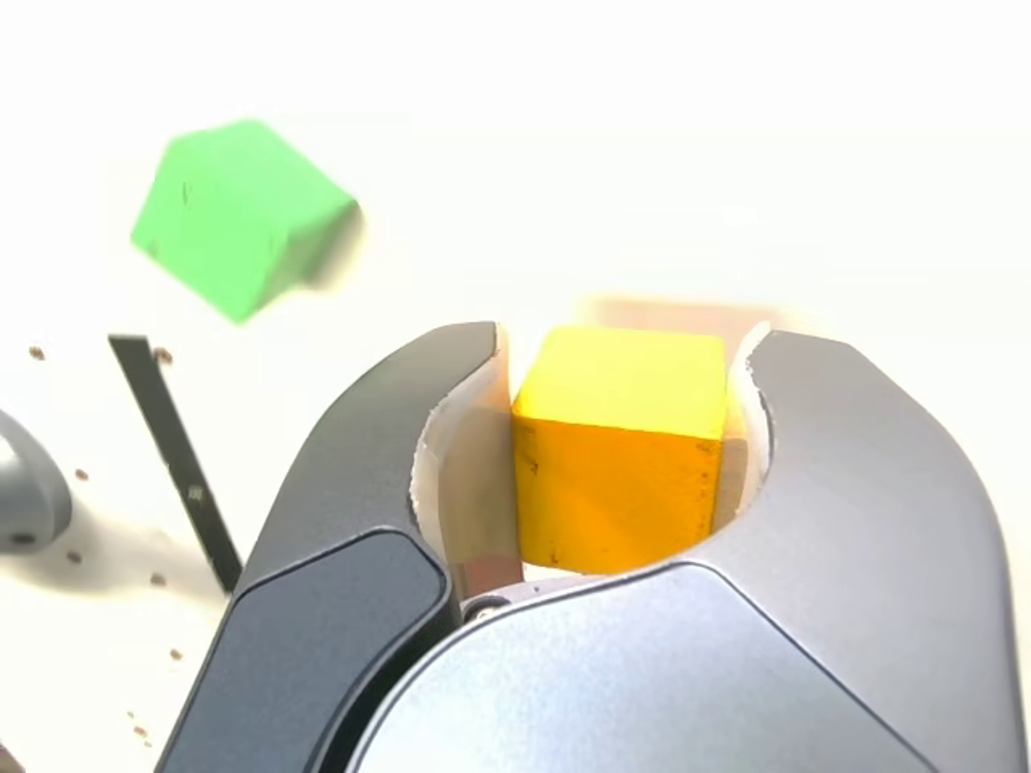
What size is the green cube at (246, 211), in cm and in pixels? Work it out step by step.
Actual size ≈ 5.2 cm
Endpoints: (188, 285), (295, 150)
Apparent size = √((295 - 188)² + (285 - 150)²) = 172 px
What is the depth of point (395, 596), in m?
0.07
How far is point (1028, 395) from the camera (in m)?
0.18
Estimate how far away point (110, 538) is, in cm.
32.3
